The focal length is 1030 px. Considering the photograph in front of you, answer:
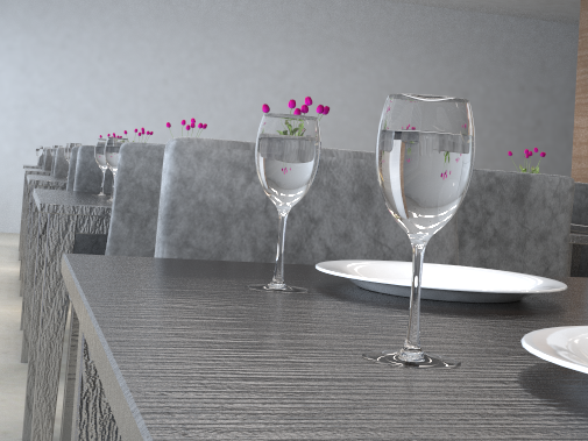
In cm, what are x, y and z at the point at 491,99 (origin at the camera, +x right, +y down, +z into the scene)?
(204, -124, 1049)

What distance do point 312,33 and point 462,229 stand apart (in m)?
8.11

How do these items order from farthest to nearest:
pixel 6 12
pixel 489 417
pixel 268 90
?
1. pixel 268 90
2. pixel 6 12
3. pixel 489 417

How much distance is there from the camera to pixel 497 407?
453mm

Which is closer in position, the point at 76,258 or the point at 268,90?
the point at 76,258

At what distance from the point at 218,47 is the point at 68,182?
21.1ft

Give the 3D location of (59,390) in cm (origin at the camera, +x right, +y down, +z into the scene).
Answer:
(-72, 52, 332)

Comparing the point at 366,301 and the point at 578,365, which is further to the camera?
the point at 366,301

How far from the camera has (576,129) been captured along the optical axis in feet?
25.2

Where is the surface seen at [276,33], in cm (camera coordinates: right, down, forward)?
(-17, -181, 986)

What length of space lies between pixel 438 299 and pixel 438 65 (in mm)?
9712

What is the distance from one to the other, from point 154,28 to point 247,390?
369 inches

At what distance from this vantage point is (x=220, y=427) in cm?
39

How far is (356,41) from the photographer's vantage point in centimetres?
1008

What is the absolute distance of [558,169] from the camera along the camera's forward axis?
1073cm

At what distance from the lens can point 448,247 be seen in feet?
4.25

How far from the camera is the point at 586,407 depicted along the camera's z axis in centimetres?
46

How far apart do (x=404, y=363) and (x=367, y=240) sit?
716mm

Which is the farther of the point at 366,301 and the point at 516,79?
the point at 516,79

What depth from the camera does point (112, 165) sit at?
88.8 inches

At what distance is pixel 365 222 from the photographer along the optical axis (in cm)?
125

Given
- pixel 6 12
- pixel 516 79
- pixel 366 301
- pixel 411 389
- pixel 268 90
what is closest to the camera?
pixel 411 389

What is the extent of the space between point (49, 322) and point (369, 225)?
3.24 ft
